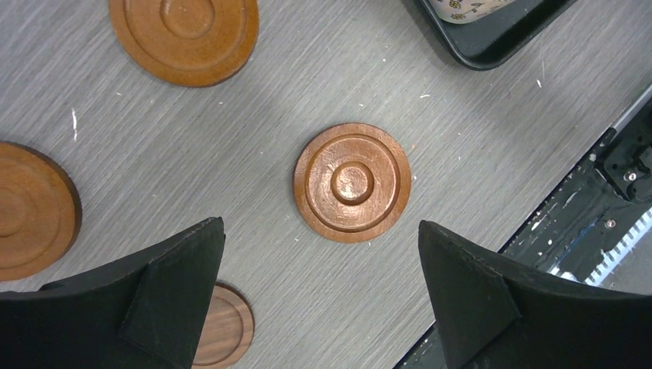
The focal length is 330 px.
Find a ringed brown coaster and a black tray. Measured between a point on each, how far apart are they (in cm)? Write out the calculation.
Ringed brown coaster: at (351, 172), depth ~ 30.1 cm
Black tray: at (483, 42), depth ~ 31.2 cm
Gap across the image ~ 17.6 cm
Depth gap = 31.2 - 30.1 = 1.1 cm
Straight-line distance = sqrt(gap across the image**2 + depth gap**2) = sqrt(17.6**2 + 1.1**2) = 17.6 cm
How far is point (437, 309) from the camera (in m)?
0.124
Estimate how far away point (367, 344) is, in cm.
34.1
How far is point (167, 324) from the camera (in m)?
0.097
